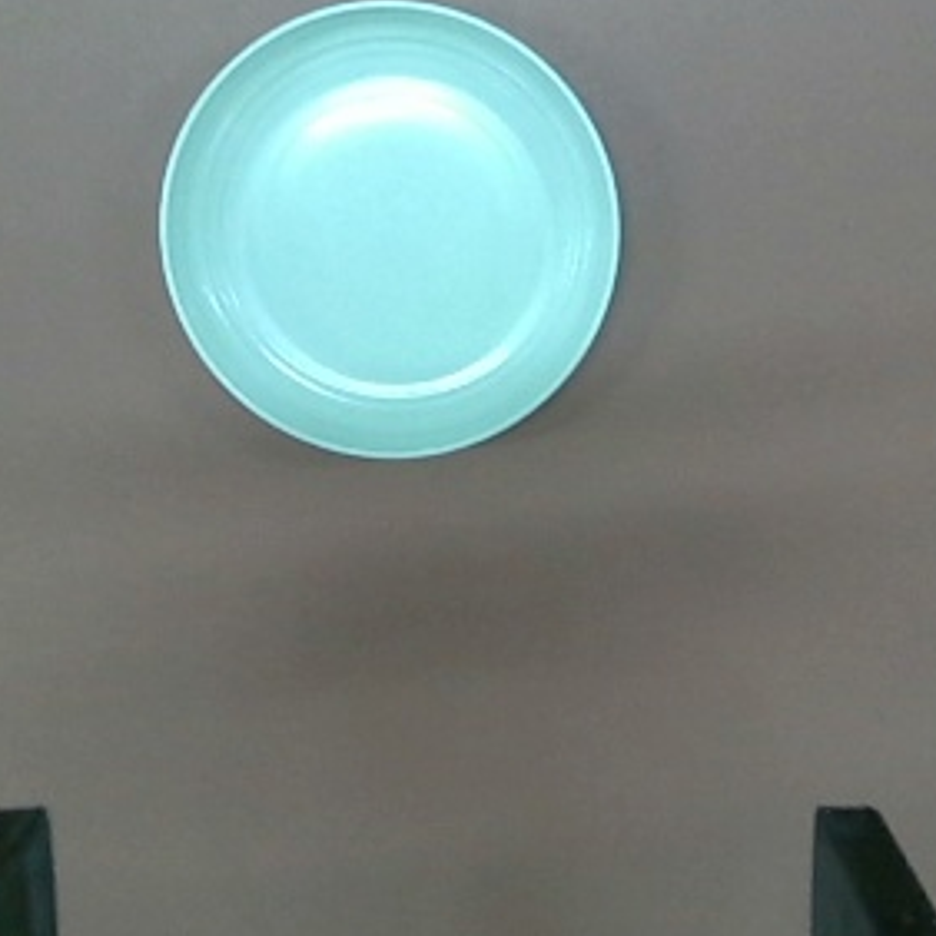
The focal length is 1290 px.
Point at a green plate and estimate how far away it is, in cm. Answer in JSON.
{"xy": [386, 194], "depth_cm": 57.1}
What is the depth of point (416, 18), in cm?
54.4
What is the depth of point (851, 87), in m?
0.573
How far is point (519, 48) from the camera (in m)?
0.540
